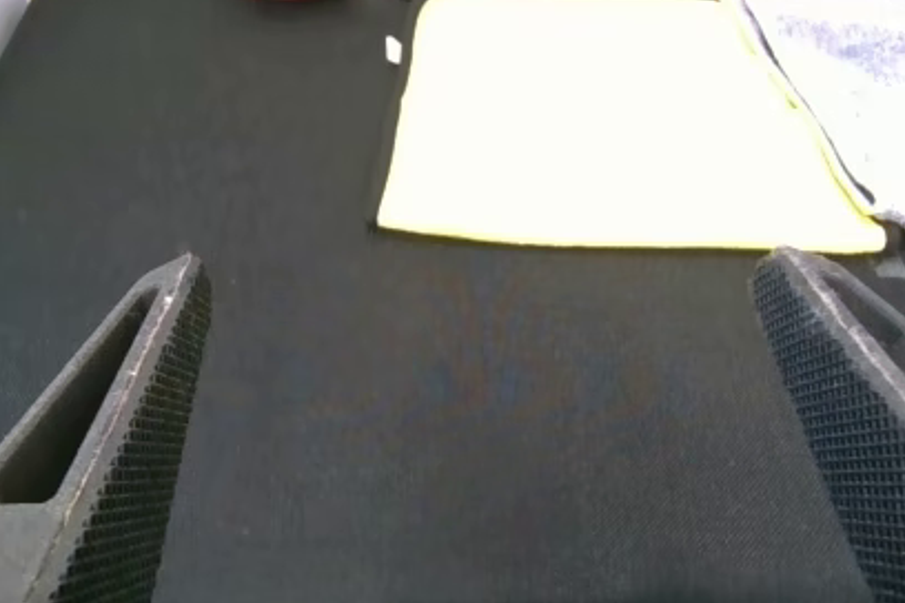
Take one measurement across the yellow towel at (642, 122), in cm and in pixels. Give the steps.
Real span ≈ 27.8 cm
Endpoints: (400, 115), (813, 127)
Span in the image = √((813 − 400)² + (127 − 115)²) = 413 px
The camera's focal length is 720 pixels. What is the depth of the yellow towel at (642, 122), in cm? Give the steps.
Depth = focal length × real span ÷ span in the image = 720 × 27.8 ÷ 413 = 48.5 cm
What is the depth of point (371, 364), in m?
0.375
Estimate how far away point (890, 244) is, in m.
0.420
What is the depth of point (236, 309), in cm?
39.7
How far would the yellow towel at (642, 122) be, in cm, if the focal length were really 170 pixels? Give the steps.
Depth = focal length × real span ÷ span in the image = 170 × 27.8 ÷ 413 = 11.4 cm
